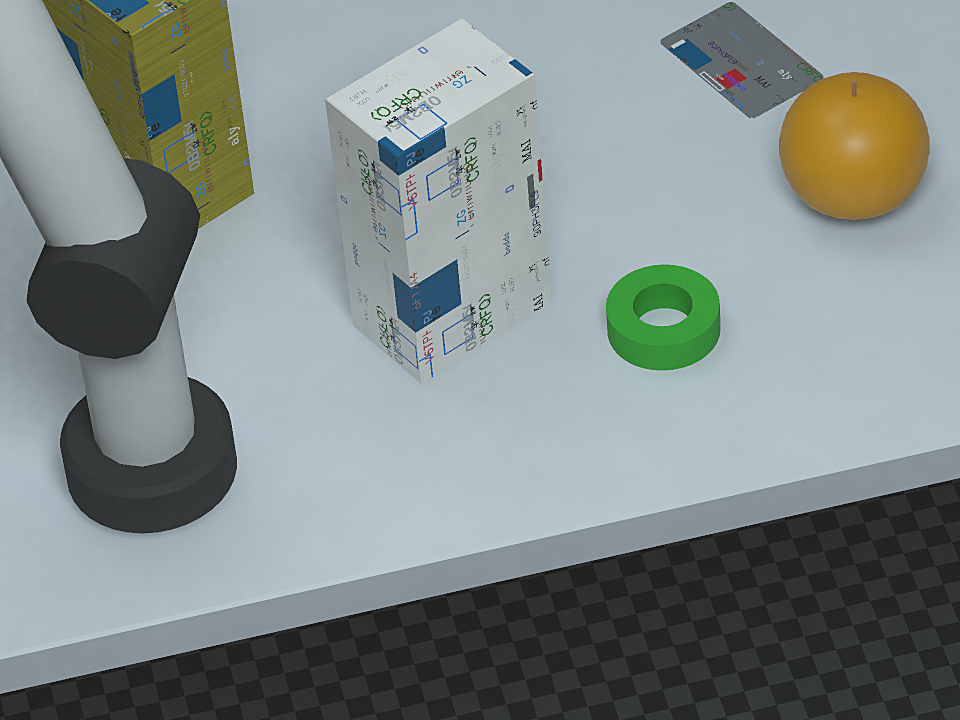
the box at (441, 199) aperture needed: 0.11 meters.
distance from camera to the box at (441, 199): 2.19 meters.
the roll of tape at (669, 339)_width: 0.06 meters.
